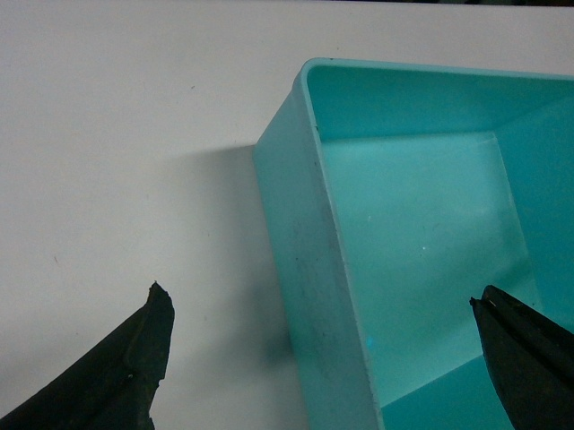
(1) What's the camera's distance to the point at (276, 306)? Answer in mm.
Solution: 255
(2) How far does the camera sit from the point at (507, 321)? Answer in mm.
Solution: 87
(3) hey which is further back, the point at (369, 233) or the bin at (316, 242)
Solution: point at (369, 233)
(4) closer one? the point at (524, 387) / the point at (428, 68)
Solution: point at (524, 387)
